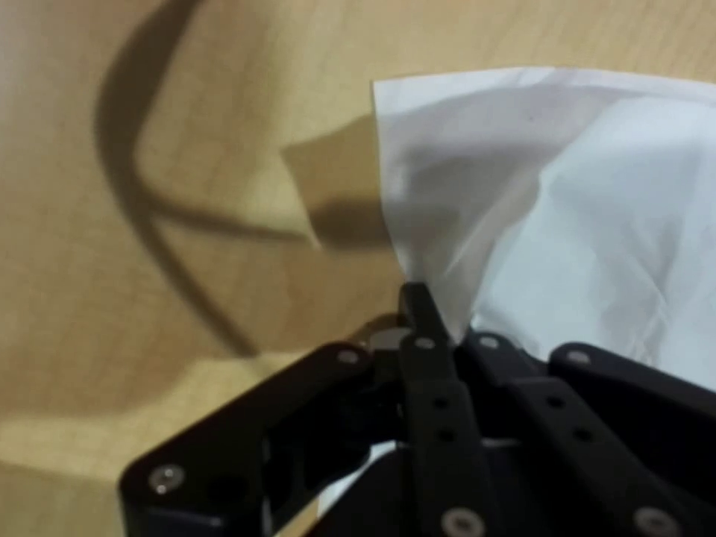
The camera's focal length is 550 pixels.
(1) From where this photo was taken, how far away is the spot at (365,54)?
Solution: 151 millimetres.
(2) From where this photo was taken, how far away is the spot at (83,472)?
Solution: 160 millimetres.
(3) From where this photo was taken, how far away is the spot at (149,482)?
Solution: 83 millimetres.
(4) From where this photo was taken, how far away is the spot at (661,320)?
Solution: 180 millimetres.
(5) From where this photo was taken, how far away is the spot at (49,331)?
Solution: 148 millimetres.
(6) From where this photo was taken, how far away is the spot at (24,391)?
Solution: 150 millimetres.
